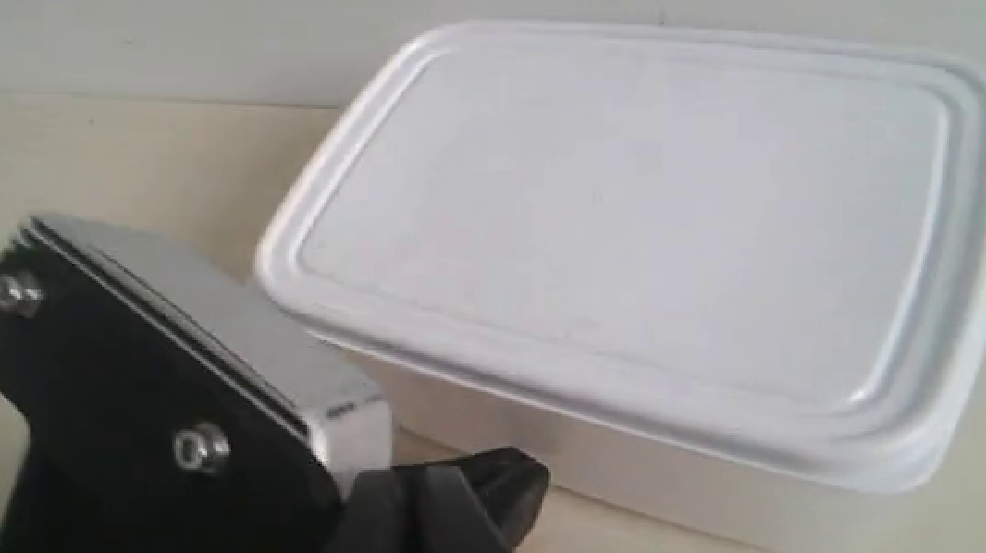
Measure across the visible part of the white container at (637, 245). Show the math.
Real size: about 15.1 cm
Opposite edges: (604, 498), (647, 30)
Size in pixels = sqrt((647 - 604)^2 + (498 - 30)^2) = 470 px
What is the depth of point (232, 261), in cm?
37.8
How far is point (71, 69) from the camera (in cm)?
47.3
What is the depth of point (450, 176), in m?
0.286
